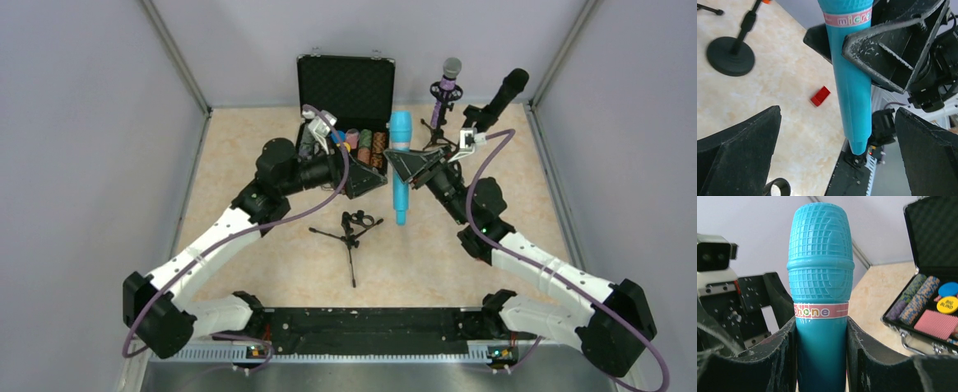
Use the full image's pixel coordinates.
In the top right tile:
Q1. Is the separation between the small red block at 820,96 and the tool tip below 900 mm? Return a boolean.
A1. true

